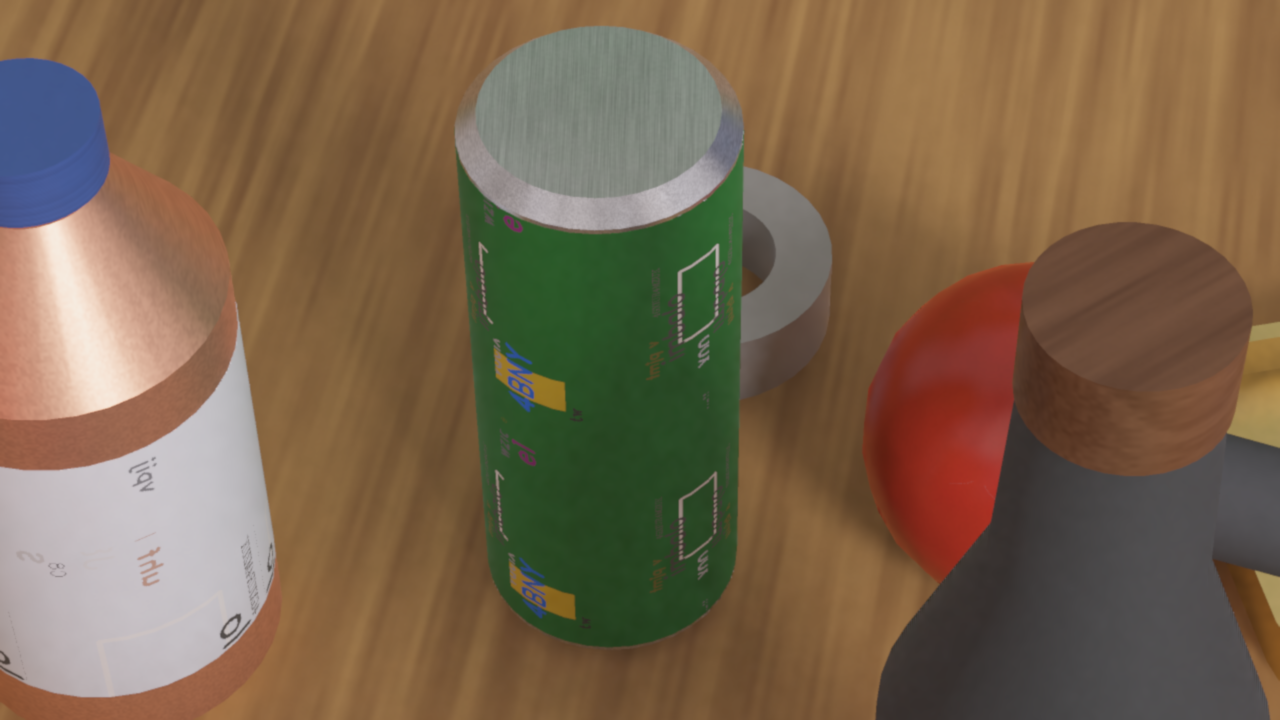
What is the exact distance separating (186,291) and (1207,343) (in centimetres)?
23.5

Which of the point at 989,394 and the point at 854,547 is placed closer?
the point at 989,394

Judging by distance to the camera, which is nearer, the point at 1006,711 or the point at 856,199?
the point at 1006,711

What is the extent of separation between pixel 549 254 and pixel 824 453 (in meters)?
0.145

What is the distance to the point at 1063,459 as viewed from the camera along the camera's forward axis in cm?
42.1

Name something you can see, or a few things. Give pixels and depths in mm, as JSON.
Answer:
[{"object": "can", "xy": [605, 329], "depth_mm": 585}]

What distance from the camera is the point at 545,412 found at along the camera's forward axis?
1.988ft

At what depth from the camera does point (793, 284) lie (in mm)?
706

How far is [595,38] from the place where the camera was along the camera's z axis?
0.592 metres

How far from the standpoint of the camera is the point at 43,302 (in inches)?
22.44

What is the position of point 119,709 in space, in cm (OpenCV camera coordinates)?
(-10.5, 7.1, 64.3)

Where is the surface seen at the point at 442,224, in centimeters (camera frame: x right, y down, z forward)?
(-4.6, -3.2, 74.6)

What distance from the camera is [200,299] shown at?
58.8 centimetres

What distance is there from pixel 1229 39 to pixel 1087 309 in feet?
1.270

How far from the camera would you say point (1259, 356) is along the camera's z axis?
2.312 ft

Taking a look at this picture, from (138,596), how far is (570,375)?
0.320 ft

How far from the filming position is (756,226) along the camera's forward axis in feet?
2.370

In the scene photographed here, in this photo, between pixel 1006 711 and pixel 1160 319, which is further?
pixel 1006 711
